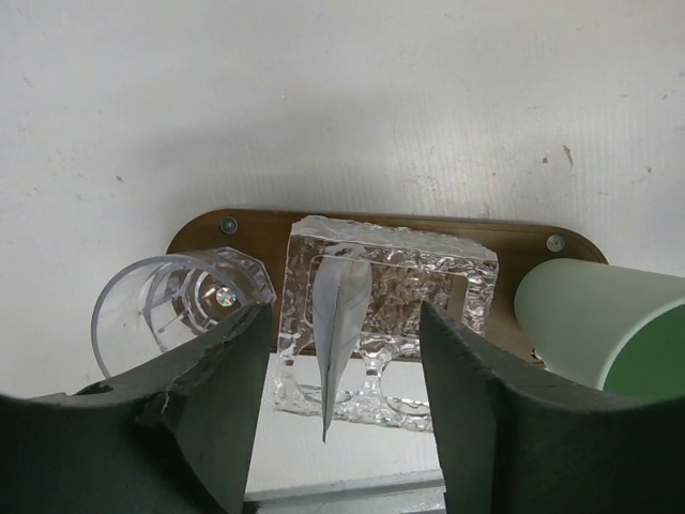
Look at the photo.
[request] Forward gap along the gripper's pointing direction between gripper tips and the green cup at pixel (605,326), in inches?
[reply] 0.3
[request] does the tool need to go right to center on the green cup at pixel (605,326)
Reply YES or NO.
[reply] YES.
